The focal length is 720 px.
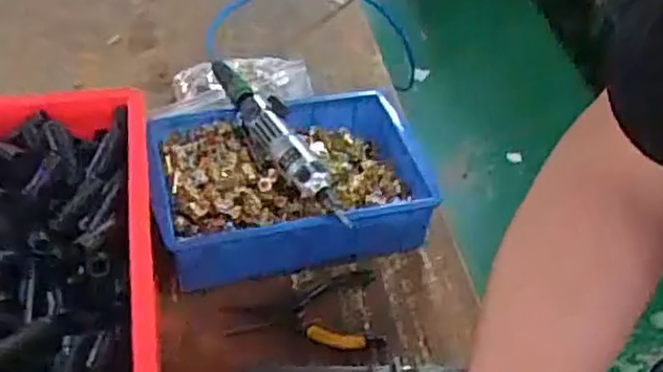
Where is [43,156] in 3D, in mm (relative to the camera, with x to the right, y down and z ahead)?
(-275, -28, 686)

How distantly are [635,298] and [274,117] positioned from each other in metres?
0.450

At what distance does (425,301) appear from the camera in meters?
0.764

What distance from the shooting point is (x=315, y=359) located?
2.260 feet

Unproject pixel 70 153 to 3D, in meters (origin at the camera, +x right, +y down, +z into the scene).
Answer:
(-0.252, -0.031, 0.696)

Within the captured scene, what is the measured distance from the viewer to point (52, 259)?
62.1cm

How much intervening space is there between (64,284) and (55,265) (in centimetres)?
1.9

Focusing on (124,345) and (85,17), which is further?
(85,17)

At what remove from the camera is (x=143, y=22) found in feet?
4.021

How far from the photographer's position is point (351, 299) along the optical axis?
0.751m

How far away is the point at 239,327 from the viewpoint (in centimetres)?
71.5

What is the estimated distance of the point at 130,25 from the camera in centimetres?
121.7

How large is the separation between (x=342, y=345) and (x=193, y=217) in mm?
196

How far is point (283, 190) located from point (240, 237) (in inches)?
3.05

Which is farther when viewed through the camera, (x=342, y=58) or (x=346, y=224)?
(x=342, y=58)

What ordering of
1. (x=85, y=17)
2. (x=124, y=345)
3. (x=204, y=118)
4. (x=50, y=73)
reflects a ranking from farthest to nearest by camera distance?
(x=85, y=17) > (x=50, y=73) > (x=204, y=118) > (x=124, y=345)

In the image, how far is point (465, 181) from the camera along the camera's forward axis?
83.44 inches

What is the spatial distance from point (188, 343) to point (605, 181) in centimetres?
42.6

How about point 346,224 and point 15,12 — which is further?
point 15,12

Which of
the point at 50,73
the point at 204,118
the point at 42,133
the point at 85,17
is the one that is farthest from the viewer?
the point at 85,17

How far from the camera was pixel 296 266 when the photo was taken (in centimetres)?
76.9

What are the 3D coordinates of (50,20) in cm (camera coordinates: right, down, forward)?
(-44.1, -26.0, 113.0)

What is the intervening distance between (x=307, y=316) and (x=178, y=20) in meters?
0.616
